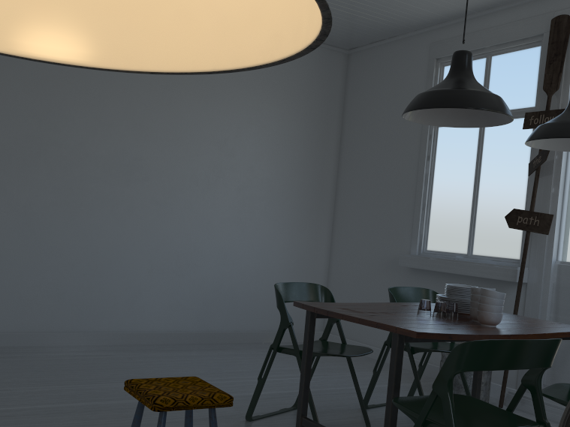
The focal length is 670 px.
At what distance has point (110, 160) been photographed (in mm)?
6839

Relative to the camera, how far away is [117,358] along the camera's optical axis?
6.24 metres

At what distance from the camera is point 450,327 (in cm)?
364

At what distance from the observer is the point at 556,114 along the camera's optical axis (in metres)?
5.80

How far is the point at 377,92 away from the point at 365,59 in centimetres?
52

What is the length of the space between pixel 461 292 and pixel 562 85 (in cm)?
265

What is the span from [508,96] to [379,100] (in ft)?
5.81

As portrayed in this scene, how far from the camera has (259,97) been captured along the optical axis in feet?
25.6

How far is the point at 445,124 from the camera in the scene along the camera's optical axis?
4.45 m

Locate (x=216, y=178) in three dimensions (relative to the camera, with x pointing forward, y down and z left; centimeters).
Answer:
(752, -39, 77)

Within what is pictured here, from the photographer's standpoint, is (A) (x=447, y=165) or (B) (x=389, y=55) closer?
(A) (x=447, y=165)

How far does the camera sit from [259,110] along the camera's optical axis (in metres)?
7.81

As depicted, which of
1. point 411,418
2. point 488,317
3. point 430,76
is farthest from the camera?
point 430,76

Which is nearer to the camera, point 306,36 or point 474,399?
point 306,36

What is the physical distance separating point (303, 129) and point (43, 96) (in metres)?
3.08

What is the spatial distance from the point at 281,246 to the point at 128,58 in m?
7.04

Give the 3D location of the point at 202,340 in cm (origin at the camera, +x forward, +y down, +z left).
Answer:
(745, 144, 94)

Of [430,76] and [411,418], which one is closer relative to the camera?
[411,418]

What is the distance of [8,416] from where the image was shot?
419 centimetres

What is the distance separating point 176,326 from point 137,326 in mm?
461

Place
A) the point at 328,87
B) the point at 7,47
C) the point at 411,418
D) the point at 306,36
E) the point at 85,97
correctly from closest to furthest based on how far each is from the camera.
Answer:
the point at 306,36
the point at 7,47
the point at 411,418
the point at 85,97
the point at 328,87

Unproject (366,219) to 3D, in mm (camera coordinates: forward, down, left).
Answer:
(7916, 74, -953)

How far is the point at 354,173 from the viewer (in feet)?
26.8
